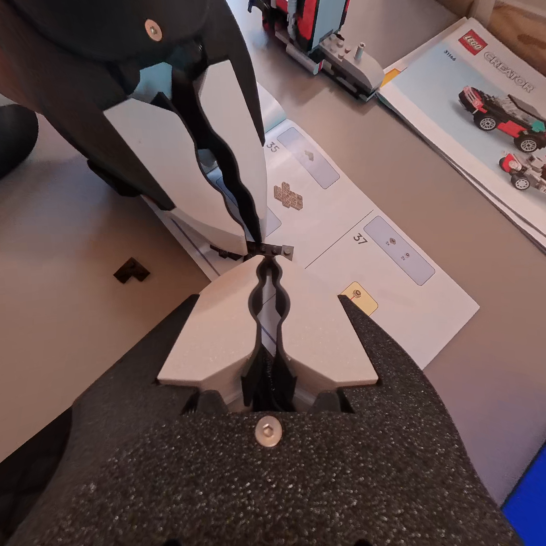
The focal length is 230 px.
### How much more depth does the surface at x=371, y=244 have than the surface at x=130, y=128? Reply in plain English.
The extra depth of the surface at x=371, y=244 over the surface at x=130, y=128 is 7.3 cm.

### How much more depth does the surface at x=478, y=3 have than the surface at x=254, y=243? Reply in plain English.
The extra depth of the surface at x=478, y=3 over the surface at x=254, y=243 is 4.3 cm.

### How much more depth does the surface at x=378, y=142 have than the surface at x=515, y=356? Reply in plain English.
The extra depth of the surface at x=378, y=142 over the surface at x=515, y=356 is 3.3 cm.

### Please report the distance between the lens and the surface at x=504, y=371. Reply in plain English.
The distance from the camera to the surface at x=504, y=371 is 14.6 cm.

